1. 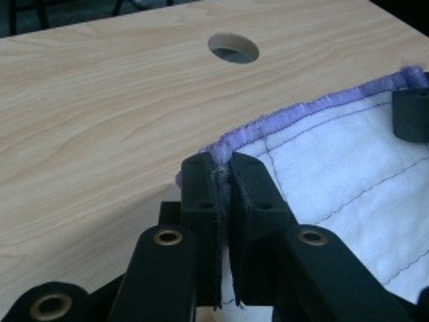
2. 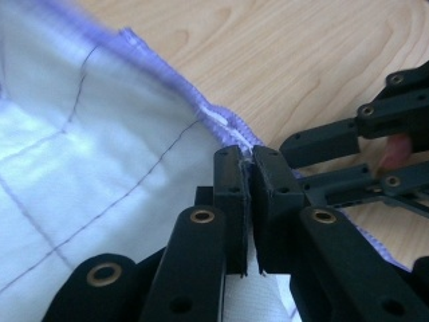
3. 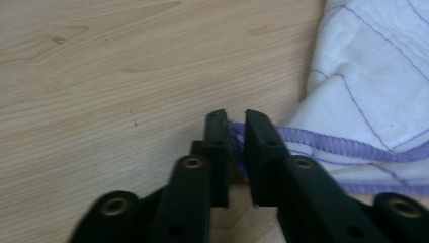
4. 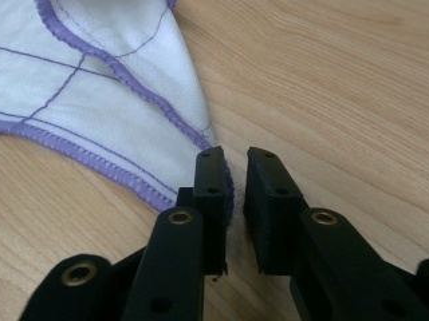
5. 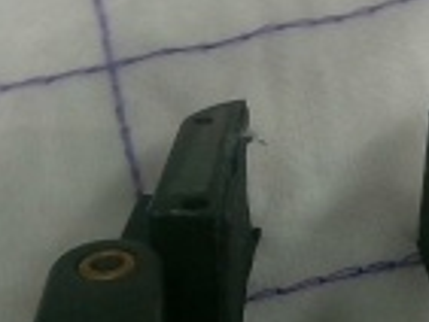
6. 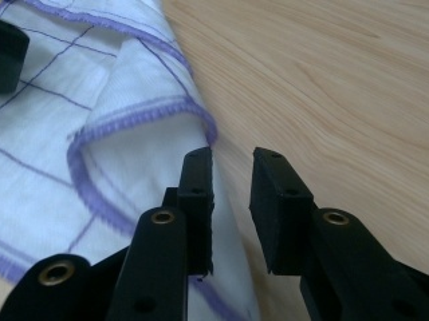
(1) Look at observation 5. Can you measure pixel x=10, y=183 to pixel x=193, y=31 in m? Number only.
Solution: 0.052
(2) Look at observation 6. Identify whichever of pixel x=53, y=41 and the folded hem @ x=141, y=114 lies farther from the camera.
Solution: pixel x=53, y=41
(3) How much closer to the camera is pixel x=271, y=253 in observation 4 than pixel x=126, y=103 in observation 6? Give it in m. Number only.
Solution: 0.063
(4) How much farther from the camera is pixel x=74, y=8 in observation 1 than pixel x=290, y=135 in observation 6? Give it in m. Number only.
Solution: 1.191
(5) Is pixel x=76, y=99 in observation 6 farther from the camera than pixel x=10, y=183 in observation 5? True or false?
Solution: True.
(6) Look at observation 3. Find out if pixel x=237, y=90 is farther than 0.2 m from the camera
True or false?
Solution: False.
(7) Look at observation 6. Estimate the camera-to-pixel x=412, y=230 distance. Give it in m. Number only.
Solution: 0.127
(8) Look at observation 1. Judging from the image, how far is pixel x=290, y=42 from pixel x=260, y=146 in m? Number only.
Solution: 0.287
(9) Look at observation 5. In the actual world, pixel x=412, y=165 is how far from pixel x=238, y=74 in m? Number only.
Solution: 0.043
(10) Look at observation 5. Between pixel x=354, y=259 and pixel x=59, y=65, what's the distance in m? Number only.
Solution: 0.077
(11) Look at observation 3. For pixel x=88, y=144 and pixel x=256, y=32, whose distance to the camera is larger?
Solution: pixel x=256, y=32
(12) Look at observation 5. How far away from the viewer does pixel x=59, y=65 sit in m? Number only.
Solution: 0.150
